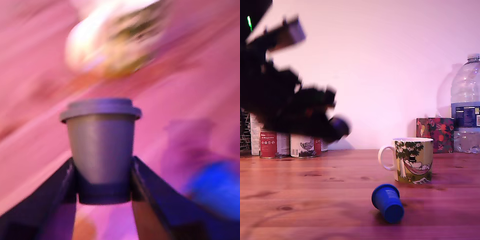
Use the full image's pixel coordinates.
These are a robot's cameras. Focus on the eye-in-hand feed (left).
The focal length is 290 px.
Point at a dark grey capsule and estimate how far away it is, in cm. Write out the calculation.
Location: (101, 145)
Endpoints: (101, 99), (101, 204)
Size in the image = 204 − 99 = 105 px
Actual size ≈ 3.9 cm
Depth = focal length × actual size ÷ size in the image = 290 × 3.9 ÷ 105 = 10.8 cm
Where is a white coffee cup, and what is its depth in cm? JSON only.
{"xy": [124, 8], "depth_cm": 23.8}
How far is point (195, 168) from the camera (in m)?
0.232
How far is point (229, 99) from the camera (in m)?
0.273
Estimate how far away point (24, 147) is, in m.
0.253
